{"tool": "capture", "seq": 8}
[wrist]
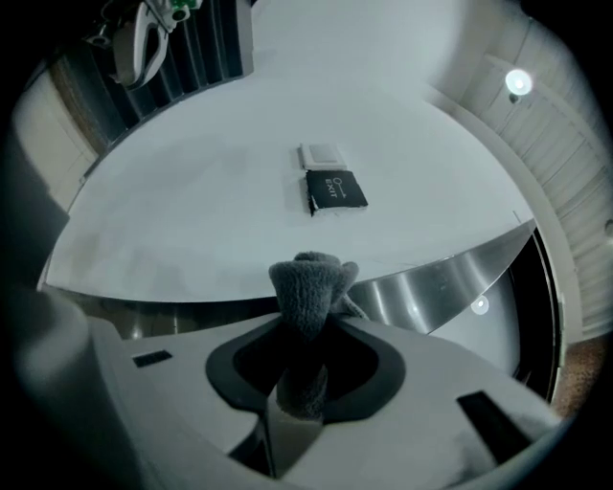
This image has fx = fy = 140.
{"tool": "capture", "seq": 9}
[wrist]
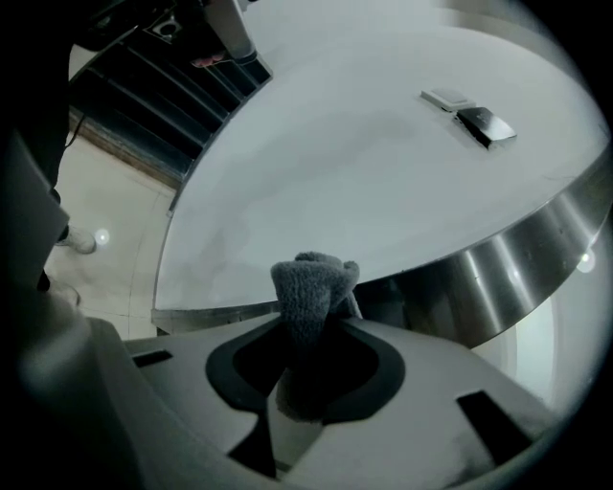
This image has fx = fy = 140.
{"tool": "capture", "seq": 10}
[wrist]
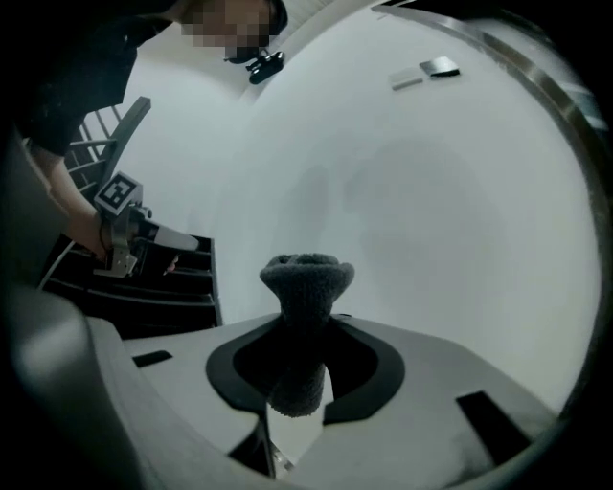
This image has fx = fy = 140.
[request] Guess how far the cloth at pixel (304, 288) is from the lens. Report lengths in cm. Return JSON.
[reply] {"value_cm": 7.6}
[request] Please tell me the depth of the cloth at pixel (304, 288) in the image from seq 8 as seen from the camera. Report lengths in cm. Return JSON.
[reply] {"value_cm": 8.1}
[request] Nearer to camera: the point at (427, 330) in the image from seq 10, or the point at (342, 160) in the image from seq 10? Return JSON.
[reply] {"value": "point at (427, 330) in the image from seq 10"}
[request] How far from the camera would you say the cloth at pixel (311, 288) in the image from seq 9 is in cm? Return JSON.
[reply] {"value_cm": 8.1}
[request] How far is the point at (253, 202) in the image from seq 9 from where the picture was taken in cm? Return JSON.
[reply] {"value_cm": 27.1}
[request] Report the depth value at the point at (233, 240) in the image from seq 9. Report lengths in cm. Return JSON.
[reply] {"value_cm": 26.6}
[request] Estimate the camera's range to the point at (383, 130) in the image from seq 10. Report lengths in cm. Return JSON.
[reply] {"value_cm": 24.5}
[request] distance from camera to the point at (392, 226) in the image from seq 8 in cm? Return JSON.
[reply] {"value_cm": 19.8}
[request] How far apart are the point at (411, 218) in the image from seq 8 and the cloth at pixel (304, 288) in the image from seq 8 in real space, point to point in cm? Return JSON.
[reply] {"value_cm": 22.5}
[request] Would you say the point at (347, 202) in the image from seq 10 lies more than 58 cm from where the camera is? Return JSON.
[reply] {"value": false}
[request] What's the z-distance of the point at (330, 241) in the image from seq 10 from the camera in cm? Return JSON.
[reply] {"value_cm": 29.4}
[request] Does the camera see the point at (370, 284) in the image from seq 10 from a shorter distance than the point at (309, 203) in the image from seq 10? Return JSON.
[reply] {"value": true}
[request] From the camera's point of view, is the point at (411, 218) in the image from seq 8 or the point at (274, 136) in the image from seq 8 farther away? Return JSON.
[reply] {"value": "point at (274, 136) in the image from seq 8"}
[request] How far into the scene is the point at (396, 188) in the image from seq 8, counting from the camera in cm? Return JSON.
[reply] {"value_cm": 23.8}
